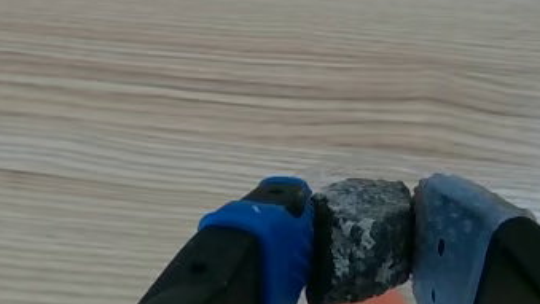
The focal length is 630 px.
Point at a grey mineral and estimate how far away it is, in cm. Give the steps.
Pixel: (362, 245)
Edge pixels: (358, 302), (365, 178)
Size in pixels = √((365 - 358)² + (302 - 178)²) = 124 px
Real size ≈ 2.9 cm
Depth = focal length × real size / size in pixels = 630 × 2.9 / 124 = 14.7 cm
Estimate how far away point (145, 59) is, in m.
0.232
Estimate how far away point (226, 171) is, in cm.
21.4
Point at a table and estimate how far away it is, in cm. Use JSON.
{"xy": [110, 2], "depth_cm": 24.2}
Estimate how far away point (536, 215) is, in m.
0.199
